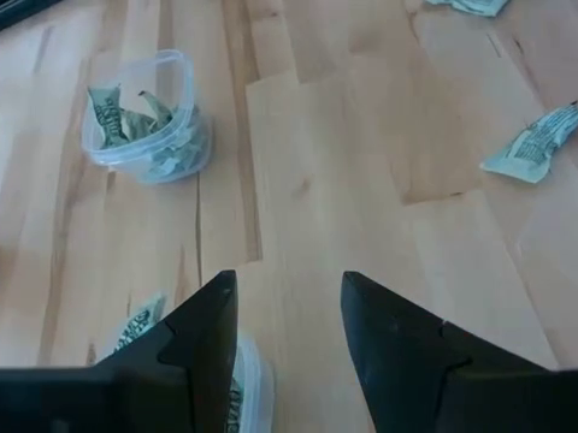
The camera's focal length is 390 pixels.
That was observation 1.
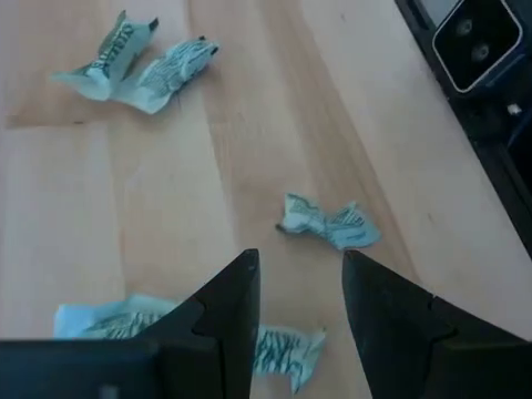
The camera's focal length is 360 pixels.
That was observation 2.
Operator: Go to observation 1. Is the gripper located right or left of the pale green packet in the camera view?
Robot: left
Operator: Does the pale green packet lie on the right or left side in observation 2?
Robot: left
